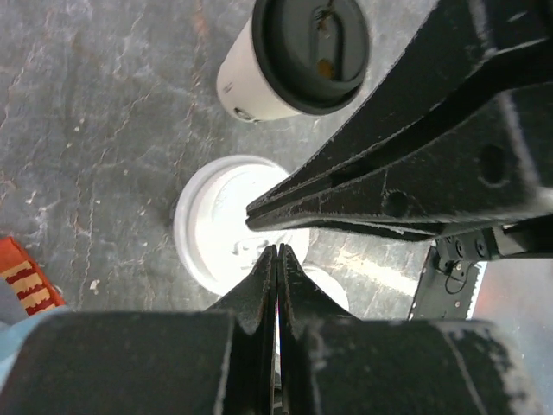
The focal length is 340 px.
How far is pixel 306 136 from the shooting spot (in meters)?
0.349

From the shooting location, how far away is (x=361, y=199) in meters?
0.104

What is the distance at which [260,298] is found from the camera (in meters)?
0.087

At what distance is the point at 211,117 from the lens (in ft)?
0.980

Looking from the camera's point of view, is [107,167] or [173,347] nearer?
[173,347]

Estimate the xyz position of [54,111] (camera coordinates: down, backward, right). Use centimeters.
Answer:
(-7.0, -24.2, -16.4)

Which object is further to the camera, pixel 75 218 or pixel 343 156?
pixel 75 218

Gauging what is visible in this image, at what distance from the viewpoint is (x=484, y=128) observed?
67mm

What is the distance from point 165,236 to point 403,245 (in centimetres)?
28.8

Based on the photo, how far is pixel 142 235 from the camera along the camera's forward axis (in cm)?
27.3

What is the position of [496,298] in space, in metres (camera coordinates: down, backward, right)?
(0.141, -0.526, 0.336)

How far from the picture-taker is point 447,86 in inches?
2.95

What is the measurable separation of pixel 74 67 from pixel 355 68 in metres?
0.203

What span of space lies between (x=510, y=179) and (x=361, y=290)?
34.6 centimetres

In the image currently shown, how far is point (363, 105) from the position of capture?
102mm

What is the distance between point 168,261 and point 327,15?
218 millimetres

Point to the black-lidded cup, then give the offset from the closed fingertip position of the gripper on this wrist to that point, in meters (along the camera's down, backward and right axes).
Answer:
(298, 56), offset (-0.106, -0.045, 0.011)

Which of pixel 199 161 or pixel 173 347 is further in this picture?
pixel 199 161
